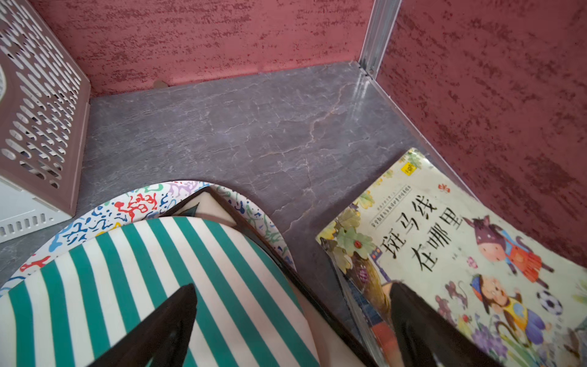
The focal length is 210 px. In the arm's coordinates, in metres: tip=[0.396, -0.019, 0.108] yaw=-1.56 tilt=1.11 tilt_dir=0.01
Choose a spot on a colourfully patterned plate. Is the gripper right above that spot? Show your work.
Colourfully patterned plate: pixel (147, 202)
Where the gripper would land: (291, 314)
Offset right in the picture ~ -0.157 m
Offset up in the picture ~ 0.099 m
Picture right, in the arm's axes = (cos(yaw), sin(yaw)) = (cos(-1.56), sin(-1.56)) = (0.011, -1.000)
Picture up, in the arm's axes = (-sin(yaw), cos(yaw)) = (1.000, 0.011)
Move = offset right * picture right + offset up * picture up = -0.157 * (0.011, -1.000) + 0.099 * (1.000, 0.011) = (0.097, 0.158) m
Goal = tip + move = (0.396, -0.019) + (0.097, 0.158) = (0.493, 0.139) m
Distance to move = sqrt(0.097**2 + 0.158**2) = 0.185 m
Lined up (within 0.02 m)? 0.185 >= 0.02, so no
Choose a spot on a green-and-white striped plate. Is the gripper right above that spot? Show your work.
Green-and-white striped plate: pixel (76, 306)
Where the gripper would land: (291, 314)
Offset right in the picture ~ -0.161 m
Offset up in the picture ~ 0.004 m
Picture right, in the arm's axes = (cos(yaw), sin(yaw)) = (cos(-1.56), sin(-1.56)) = (0.011, -1.000)
Picture up, in the arm's axes = (-sin(yaw), cos(yaw)) = (1.000, 0.011)
Move = offset right * picture right + offset up * picture up = -0.161 * (0.011, -1.000) + 0.004 * (1.000, 0.011) = (0.002, 0.161) m
Goal = tip + move = (0.396, -0.019) + (0.002, 0.161) = (0.398, 0.142) m
Distance to move = sqrt(0.002**2 + 0.161**2) = 0.161 m
Lined up (within 0.02 m)? 0.161 >= 0.02, so no
